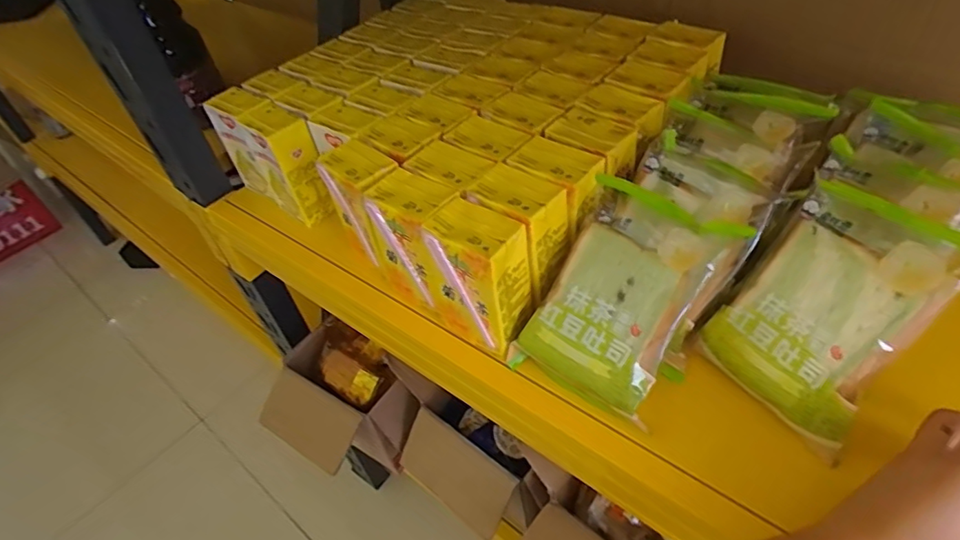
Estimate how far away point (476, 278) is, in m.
0.376
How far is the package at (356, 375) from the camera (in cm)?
70.6
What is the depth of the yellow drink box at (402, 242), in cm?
43.5
